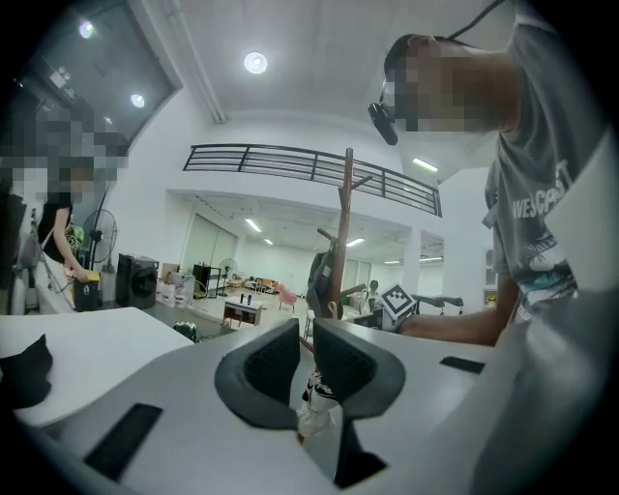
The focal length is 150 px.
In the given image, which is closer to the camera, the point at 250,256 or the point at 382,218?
the point at 382,218

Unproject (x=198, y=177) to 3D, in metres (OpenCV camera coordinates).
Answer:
(-2.198, -1.457, 2.455)

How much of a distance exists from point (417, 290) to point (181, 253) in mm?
5462

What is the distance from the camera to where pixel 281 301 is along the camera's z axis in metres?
4.856

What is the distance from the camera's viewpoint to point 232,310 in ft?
7.358

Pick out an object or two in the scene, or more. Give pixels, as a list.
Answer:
- umbrella (317,389)

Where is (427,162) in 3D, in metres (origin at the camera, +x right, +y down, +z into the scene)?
(3.996, -2.800, 3.582)

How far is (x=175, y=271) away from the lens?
9.630ft

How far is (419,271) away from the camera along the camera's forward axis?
93.98 inches

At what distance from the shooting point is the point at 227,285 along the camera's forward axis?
564.6 centimetres

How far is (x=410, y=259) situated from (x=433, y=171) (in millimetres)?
4358

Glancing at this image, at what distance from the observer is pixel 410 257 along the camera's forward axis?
96.92 inches

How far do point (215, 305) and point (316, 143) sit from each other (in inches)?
193.21

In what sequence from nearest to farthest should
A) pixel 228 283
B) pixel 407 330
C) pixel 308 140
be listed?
pixel 407 330, pixel 308 140, pixel 228 283

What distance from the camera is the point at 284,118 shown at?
3.035m

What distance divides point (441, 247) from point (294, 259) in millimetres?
6055

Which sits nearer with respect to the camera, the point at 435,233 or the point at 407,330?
the point at 407,330

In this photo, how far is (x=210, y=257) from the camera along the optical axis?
4.761 meters
